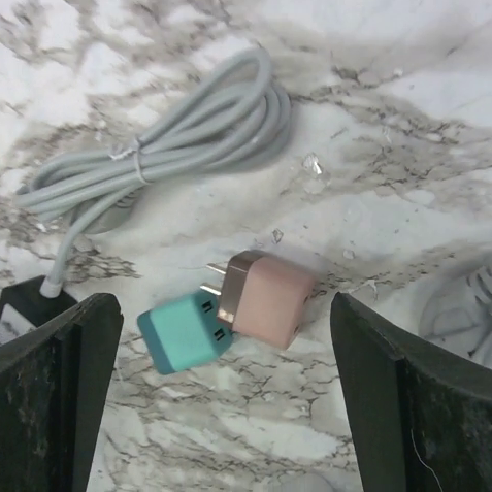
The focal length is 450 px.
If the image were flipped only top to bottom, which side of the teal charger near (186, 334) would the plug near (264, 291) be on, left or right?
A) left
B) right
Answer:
B
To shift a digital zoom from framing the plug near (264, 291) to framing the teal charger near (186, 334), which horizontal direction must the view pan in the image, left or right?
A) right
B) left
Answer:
B
